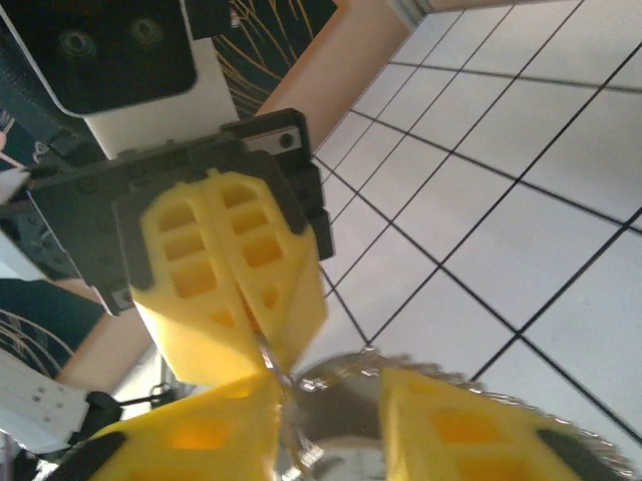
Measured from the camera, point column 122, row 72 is 12 centimeters away.
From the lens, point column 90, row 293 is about 75 centimeters away.
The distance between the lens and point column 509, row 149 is 37 centimeters.
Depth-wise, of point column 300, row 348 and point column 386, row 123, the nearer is point column 300, row 348.
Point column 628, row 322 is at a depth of 23 centimeters.
